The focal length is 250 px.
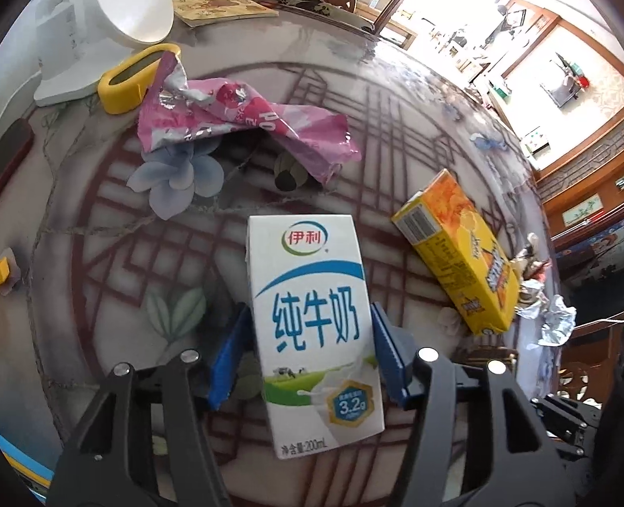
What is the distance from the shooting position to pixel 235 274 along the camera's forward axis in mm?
133

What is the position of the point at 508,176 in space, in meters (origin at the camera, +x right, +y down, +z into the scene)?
(0.336, -0.127, 0.307)

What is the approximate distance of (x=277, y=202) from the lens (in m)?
0.15

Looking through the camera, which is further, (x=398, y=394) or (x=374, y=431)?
(x=374, y=431)

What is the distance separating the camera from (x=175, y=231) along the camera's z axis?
0.421 feet

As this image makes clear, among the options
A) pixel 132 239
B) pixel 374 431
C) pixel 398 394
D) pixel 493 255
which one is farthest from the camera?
pixel 493 255

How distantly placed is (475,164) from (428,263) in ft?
0.68

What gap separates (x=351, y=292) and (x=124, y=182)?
6.18 inches

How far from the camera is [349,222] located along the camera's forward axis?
0.12 m

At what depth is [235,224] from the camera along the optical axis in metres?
0.14

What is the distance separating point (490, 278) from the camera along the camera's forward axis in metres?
0.15

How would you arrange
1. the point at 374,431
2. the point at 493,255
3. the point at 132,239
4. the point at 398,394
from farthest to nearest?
the point at 493,255
the point at 132,239
the point at 374,431
the point at 398,394

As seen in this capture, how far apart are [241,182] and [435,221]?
0.13 m

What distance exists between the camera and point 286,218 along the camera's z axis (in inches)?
4.25

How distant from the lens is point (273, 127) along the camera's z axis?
12.5cm

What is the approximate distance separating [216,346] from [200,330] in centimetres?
4.4

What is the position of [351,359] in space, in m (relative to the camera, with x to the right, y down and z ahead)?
(0.017, 0.045, 0.098)

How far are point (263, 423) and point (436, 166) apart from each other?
0.27 metres

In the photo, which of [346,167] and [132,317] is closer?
[132,317]

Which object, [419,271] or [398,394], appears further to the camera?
[419,271]

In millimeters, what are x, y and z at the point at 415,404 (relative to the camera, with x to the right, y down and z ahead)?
(34, 50, 64)

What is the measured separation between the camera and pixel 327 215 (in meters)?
0.11

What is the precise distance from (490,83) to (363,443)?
4076 millimetres
